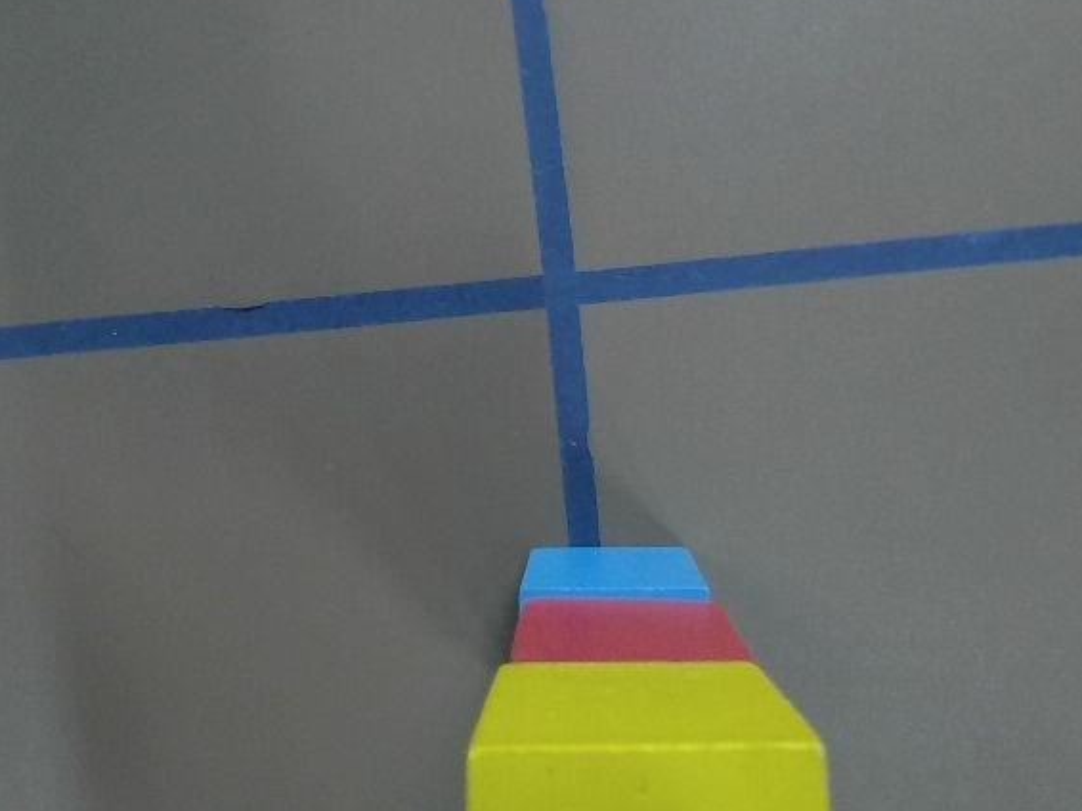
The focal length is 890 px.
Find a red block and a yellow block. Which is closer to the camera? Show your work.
Red block: at (561, 630), depth ≈ 19.6 cm
Yellow block: at (599, 760), depth ≈ 13.2 cm
Depths: 13.2 < 19.6
Closer: yellow block
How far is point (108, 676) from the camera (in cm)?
27.9
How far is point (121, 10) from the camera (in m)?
0.27
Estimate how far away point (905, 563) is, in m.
0.27
